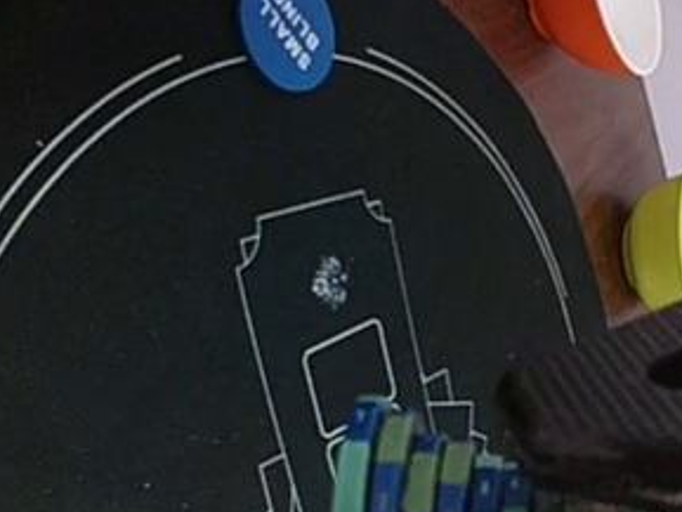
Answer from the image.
[request] From this vantage point, how far off is pixel (173, 57) in meters?
[reply] 0.245 meters
[request] Find the depth of pixel (680, 477). [meters]
[reply] 0.067 meters
[request] depth from camera for pixel (133, 199)
[meters]
[reply] 0.231 meters
[request] Depth to pixel (598, 416), please. [meters]
[reply] 0.072 meters
[request] Pixel (510, 404) and pixel (133, 199): distance in meters?
[reply] 0.177 meters
[request] is pixel (510, 404) behind pixel (444, 185) depth-wise
Return a boolean.
[reply] False
[request] how far away is pixel (539, 399) from the camera in this shot
[meters]
[reply] 0.075 meters
